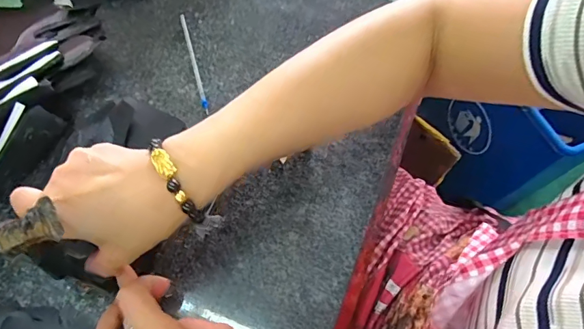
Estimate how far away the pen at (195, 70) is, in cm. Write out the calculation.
Opposite edges: (182, 13), (207, 115)
Physical size across the view ~ 10.5 cm
Size in pixels = sqrt((207 - 182)**2 + (115 - 13)**2) = 105 px
Focal length ~ 420 px
Distance from the camera = focal length * physical size / size in pixels = 420 * 10.5 / 105 = 42.0 cm
